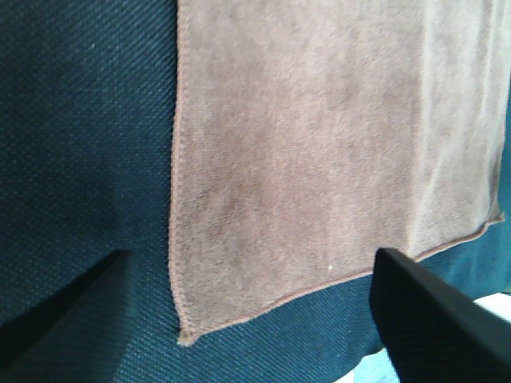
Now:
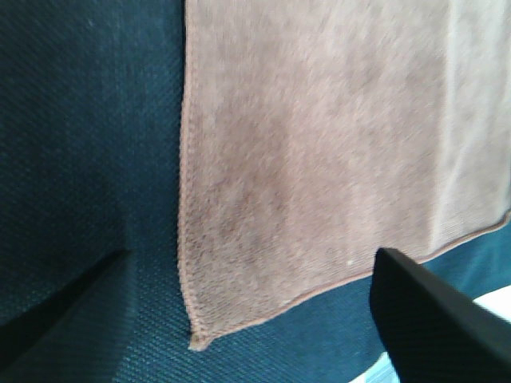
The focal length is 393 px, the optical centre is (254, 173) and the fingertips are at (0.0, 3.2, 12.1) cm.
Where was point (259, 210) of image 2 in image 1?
[245, 216]
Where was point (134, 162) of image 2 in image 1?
[130, 170]
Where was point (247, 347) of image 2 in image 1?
[231, 344]
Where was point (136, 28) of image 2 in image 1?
[134, 50]
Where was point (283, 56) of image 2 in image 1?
[267, 75]
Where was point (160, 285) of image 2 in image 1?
[151, 283]
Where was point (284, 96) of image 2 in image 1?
[268, 111]
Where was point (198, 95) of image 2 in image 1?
[189, 110]
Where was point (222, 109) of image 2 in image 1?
[210, 123]
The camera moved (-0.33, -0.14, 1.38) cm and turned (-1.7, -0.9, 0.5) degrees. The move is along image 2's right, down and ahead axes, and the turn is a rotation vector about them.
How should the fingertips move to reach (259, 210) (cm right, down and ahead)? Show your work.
Match in image 1: (245, 216)
Lens distortion: small
With the camera's turn undone = (245, 216) rotated by (1.7, 0.9, -0.5) degrees = (252, 204)
Parallax in x = 252 - 259 = -7 px, too small to triangulate
Estimated depth ≈ 16.1 cm
Right of the camera = (x - centre x) × depth / focal length = (259 - 254) × 16.1 / 393 = 0.2 cm
Down from the camera = (y - centre y) × depth / focal length = (210 - 173) × 16.1 / 393 = 1.5 cm
Offset = (right, down, depth) - fingertips = (0.2, 1.5, 16.1) - (0.0, 3.2, 12.1) = (0.2, -1.7, 4.0) cm
If I closed now, would that point be between the fingertips? no
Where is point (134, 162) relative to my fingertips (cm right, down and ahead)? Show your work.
Match in image 1: (130, 170)
Lens distortion: small
With the camera's turn undone = (130, 170) rotated by (1.7, 0.9, -0.5) degrees = (137, 159)
Parallax in x = 137 - 134 = 3 px, too small to triangulate
Estimated depth ≈ 12.6 cm
Right of the camera = (x - centre x) × depth / focal length = (134 - 254) × 12.6 / 393 = -3.8 cm
Down from the camera = (y - centre y) × depth / focal length = (162 - 173) × 12.6 / 393 = -0.4 cm
Offset = (right, down, depth) - fingertips = (-3.8, -0.4, 12.6) - (0.0, 3.2, 12.1) = (-3.8, -3.6, 0.5) cm
If I closed now, would that point be between the fingertips? no
